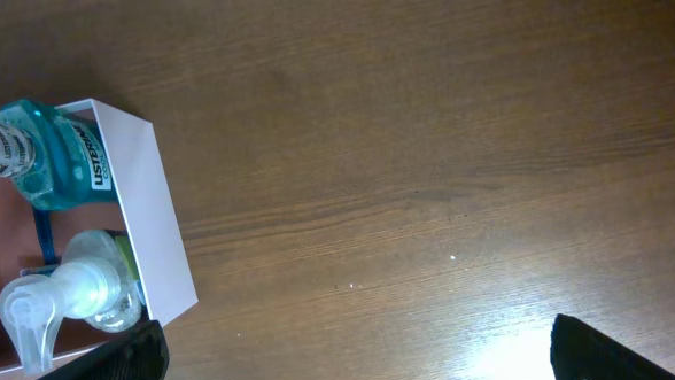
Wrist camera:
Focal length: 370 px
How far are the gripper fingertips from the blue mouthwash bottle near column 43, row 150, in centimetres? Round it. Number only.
26
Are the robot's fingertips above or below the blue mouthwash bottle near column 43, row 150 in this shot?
below
